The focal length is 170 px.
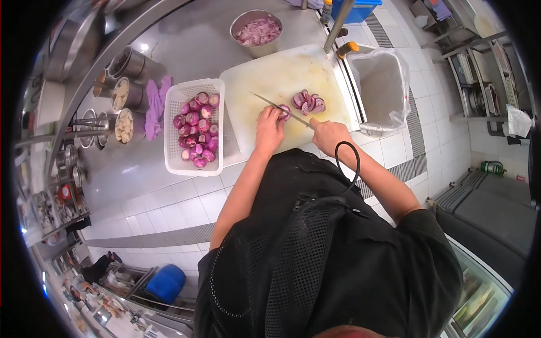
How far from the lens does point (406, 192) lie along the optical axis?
317 mm

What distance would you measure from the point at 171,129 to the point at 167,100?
109 millimetres

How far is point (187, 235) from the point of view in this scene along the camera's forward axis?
159.3 centimetres

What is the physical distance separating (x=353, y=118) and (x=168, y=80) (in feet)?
2.46

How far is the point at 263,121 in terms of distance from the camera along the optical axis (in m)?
0.48

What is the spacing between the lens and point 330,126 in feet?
1.35

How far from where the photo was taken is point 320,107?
1.749 ft

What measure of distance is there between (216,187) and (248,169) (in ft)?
3.73

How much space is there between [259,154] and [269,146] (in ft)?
0.12

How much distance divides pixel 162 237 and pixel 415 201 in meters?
2.29

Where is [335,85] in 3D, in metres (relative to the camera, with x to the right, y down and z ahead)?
(0.193, -0.273, 0.524)

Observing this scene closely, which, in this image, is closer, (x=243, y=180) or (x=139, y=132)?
(x=243, y=180)

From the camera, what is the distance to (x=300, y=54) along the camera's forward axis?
508 mm

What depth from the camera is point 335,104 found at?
0.53m

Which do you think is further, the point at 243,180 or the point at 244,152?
the point at 244,152

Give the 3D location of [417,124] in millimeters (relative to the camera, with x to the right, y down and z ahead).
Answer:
(1395, -413, 1291)

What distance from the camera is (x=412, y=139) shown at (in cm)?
131.0

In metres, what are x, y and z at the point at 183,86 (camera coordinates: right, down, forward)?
(-0.322, -0.268, 0.479)

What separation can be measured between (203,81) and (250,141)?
25.9 centimetres

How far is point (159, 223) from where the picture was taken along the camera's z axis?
5.133 feet
